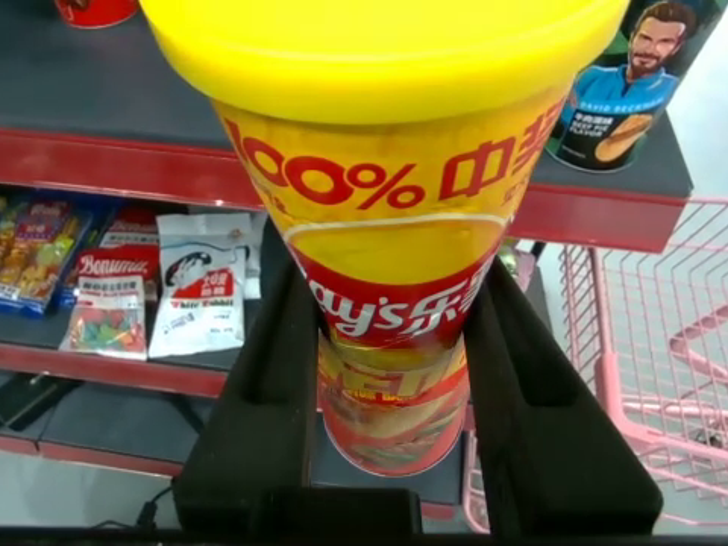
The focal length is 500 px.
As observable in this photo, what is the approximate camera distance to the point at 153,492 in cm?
106.4

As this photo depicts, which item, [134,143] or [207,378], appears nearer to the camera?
[134,143]

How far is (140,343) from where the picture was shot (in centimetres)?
69.2

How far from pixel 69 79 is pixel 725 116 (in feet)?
7.43

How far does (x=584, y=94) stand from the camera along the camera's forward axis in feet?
0.96

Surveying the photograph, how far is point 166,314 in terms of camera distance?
2.303ft

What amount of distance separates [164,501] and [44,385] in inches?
14.06

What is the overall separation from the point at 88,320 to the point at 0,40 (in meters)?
0.41

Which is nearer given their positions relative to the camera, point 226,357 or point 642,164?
point 642,164

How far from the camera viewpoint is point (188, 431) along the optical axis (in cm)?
102.9

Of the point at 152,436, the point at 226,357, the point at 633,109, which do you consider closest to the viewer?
the point at 633,109

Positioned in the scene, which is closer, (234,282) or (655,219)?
(655,219)

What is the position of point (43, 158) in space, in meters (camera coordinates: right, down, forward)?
(-0.230, -0.082, 0.344)

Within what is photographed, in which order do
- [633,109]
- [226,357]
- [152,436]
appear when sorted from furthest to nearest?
[152,436]
[226,357]
[633,109]

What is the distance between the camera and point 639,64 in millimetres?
270

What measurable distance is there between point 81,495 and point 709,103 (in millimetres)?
2427

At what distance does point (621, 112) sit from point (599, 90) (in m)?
0.02

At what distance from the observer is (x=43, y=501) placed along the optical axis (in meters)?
1.06

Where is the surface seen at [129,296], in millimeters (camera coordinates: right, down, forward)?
(-342, 35, 704)

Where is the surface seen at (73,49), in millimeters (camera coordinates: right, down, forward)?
(-242, -186, 400)

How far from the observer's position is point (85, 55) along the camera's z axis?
0.39 m

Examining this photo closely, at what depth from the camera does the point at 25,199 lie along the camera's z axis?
79.9cm

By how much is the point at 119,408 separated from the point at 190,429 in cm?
16.7
